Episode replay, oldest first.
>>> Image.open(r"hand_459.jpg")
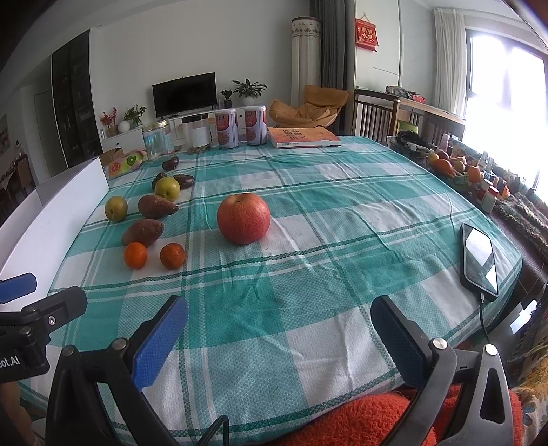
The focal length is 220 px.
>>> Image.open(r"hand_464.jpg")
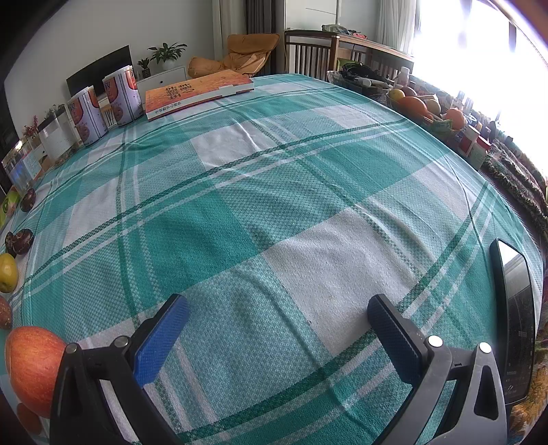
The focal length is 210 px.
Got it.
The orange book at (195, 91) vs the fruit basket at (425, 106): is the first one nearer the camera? yes
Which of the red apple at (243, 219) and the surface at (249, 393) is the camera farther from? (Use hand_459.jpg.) the red apple at (243, 219)
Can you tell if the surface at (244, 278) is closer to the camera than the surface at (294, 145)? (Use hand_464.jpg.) yes
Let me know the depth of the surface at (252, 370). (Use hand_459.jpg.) 147 millimetres
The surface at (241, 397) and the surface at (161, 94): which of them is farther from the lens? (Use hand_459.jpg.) the surface at (161, 94)
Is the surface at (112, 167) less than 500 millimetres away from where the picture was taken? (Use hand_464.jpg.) yes
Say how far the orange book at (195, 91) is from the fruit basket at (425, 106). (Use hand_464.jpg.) 524 millimetres
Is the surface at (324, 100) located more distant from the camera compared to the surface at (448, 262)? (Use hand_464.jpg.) yes
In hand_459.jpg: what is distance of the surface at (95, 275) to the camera 225 millimetres
